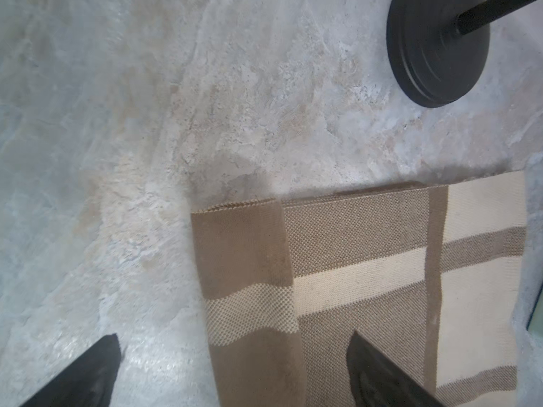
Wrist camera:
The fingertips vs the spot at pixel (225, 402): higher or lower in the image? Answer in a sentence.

The fingertips are higher in the image.

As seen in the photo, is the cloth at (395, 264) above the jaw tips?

Yes.

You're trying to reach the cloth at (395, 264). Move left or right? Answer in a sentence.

Relative to my fingers, the cloth is on my right.

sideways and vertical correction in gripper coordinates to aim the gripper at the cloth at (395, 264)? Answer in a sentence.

In the gripper frame, pointing the fingers straight at the cloth at (395, 264) calls for a shift of 153 millimeters to the right and 66 millimeters down.

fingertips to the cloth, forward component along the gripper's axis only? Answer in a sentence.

Moving straight along its axis, the tool tip reaches the level of the cloth after 119 millimeters.

